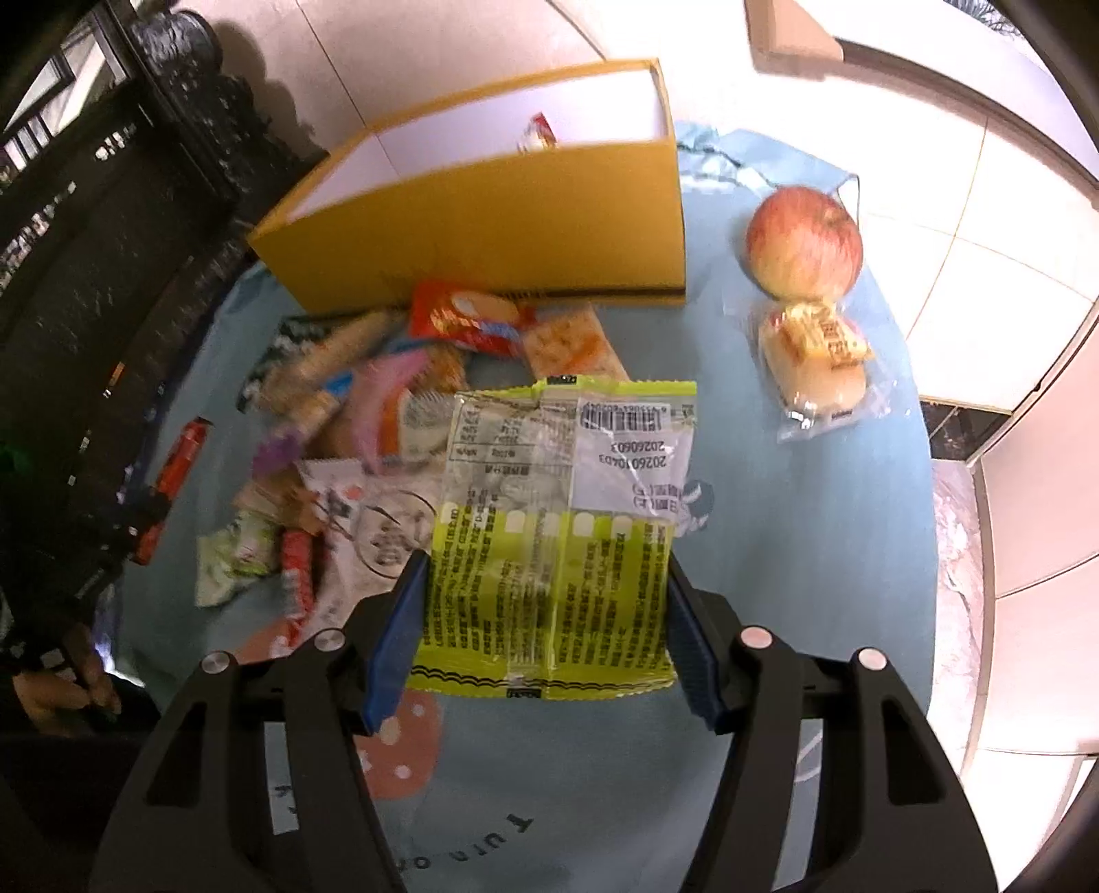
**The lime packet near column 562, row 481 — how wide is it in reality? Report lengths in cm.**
The true width of the lime packet near column 562, row 481 is 6.3 centimetres.

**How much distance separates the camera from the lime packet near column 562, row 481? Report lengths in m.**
From where the picture was taken, the lime packet near column 562, row 481 is about 0.112 metres away.

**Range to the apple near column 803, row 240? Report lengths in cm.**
The range from the camera to the apple near column 803, row 240 is 18.4 centimetres.

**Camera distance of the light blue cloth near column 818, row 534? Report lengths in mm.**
The light blue cloth near column 818, row 534 is at a depth of 173 millimetres.

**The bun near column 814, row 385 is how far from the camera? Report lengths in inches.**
Looking through the camera, the bun near column 814, row 385 is about 7.0 inches away.

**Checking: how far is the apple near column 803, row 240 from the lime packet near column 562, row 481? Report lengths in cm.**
The actual distance between the apple near column 803, row 240 and the lime packet near column 562, row 481 is close to 20.4 centimetres.

